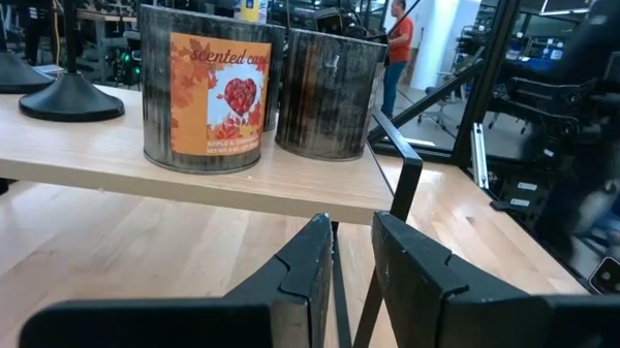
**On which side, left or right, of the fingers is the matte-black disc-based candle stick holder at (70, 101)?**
left

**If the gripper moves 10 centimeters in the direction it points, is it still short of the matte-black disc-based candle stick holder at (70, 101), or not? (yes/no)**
yes

